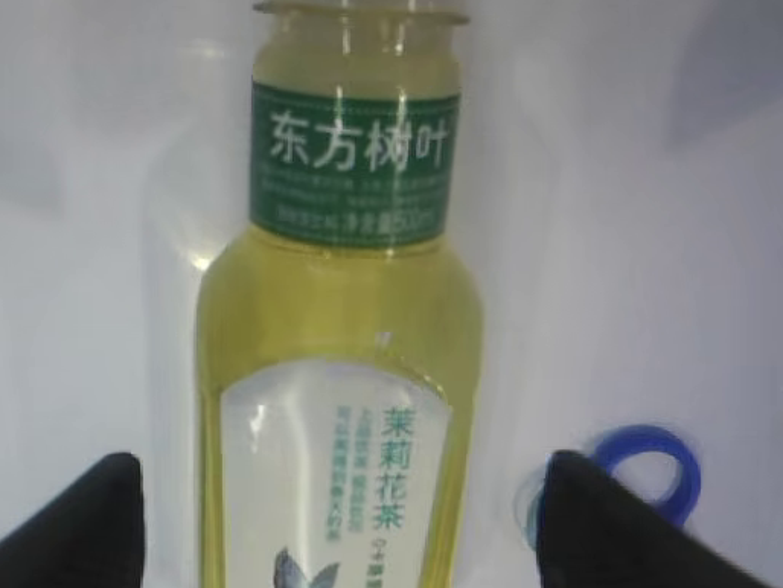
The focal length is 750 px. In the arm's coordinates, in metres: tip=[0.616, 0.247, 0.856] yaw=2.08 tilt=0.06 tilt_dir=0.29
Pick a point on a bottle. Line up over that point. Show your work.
Bottle: at (341, 309)
Spot straight below the gripper: (341, 424)
Error right in the picture ≈ -0.001 m
Error up in the picture ≈ 0.021 m
Picture right, in the arm's axes = (cos(yaw), sin(yaw)) = (cos(2.08), sin(2.08)) = (-0.487, 0.873)
Picture up, in the arm's axes = (-sin(yaw), cos(yaw)) = (-0.873, -0.487)
Move = error right · picture right + error up · picture up = -0.001 · (-0.487, 0.873) + 0.021 · (-0.873, -0.487) = (-0.018, -0.011) m
Target = tip + move = (0.616, 0.247) + (-0.018, -0.011) = (0.598, 0.236) m
Distance to move = √((-0.018)² + (-0.011)²) = 0.021 m
Lined up already (within 0.02 m)? 0.021 ≥ 0.02, so no
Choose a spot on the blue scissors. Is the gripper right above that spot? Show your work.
Blue scissors: at (628, 442)
Spot straight below the gripper: (341, 424)
Error right in the picture ≈ 0.082 m
Error up in the picture ≈ -0.044 m
Picture right, in the arm's axes = (cos(yaw), sin(yaw)) = (cos(2.08), sin(2.08)) = (-0.487, 0.873)
Picture up, in the arm's axes = (-sin(yaw), cos(yaw)) = (-0.873, -0.487)
Move = error right · picture right + error up · picture up = 0.082 · (-0.487, 0.873) + (-0.044) · (-0.873, -0.487) = (-0.002, 0.093) m
Target = tip + move = (0.616, 0.247) + (-0.002, 0.093) = (0.614, 0.340) m
Distance to move = √((-0.002)² + 0.093²) = 0.093 m
Lined up (within 0.02 m)? 0.093 ≥ 0.02, so no
